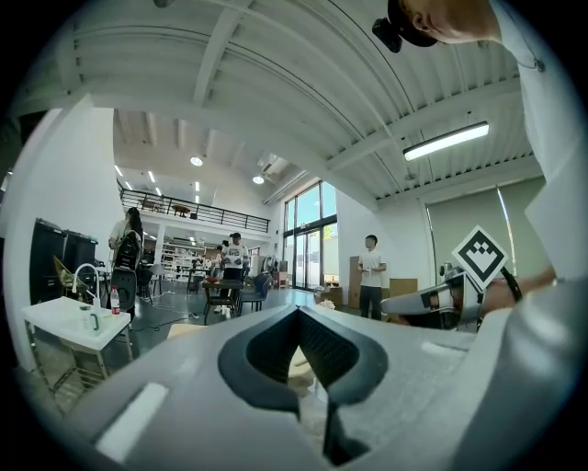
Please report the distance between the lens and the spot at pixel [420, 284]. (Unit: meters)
2.14
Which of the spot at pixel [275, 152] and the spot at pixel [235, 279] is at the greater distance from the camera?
spot at pixel [235, 279]
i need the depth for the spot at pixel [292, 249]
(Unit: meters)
6.00
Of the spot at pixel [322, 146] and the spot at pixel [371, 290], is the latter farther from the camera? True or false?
true
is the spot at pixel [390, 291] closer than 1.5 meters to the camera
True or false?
false
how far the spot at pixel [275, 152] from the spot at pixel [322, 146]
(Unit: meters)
0.66
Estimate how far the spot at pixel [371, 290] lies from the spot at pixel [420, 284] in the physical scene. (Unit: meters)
1.30
